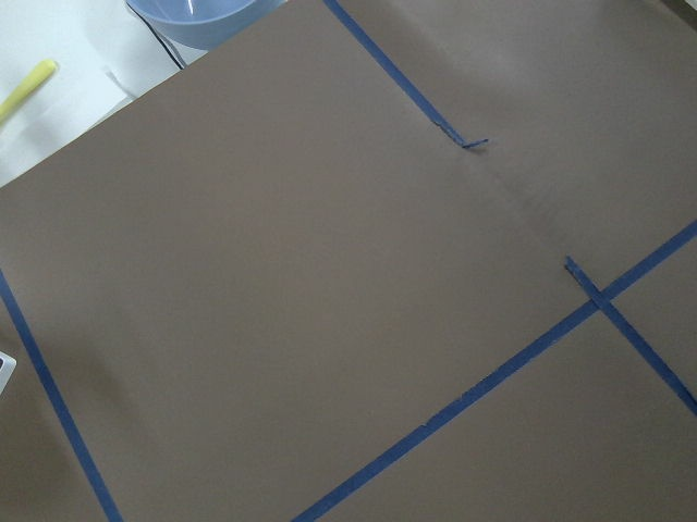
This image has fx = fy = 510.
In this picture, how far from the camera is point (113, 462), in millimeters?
395mm
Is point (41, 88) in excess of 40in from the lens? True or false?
false
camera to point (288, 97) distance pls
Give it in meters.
0.468m
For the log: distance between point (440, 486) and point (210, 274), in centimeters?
24.7cm
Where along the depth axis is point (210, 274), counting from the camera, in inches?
16.9in
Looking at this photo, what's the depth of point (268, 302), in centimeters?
41.7cm
